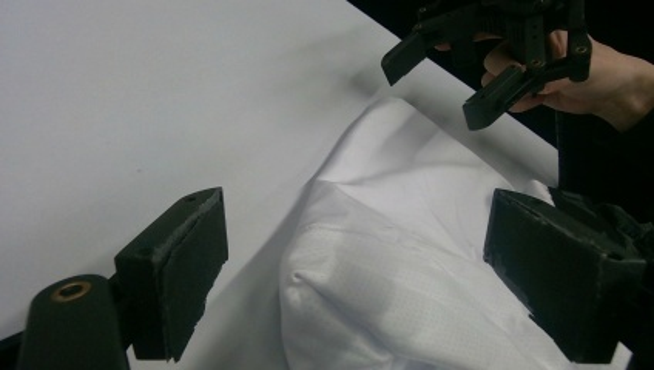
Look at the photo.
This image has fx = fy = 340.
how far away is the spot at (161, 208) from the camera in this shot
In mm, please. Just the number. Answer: 148
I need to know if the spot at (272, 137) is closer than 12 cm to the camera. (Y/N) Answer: N
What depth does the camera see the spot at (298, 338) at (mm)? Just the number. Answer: 116
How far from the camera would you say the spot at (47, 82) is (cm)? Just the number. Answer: 16.2
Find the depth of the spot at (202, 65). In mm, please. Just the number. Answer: 225
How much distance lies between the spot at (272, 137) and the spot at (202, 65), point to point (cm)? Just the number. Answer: 7.3
